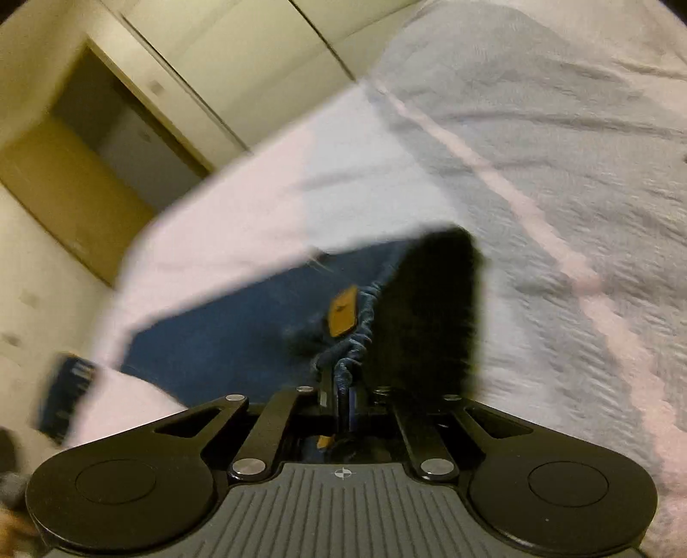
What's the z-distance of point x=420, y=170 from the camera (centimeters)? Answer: 36.7 centimeters
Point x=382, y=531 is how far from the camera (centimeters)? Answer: 4.1 centimeters
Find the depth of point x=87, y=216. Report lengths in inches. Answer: 63.9 inches
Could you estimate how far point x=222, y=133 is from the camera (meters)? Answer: 1.813 meters
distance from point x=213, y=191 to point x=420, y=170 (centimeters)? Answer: 83.2 centimeters
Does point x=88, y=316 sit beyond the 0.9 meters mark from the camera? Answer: Yes
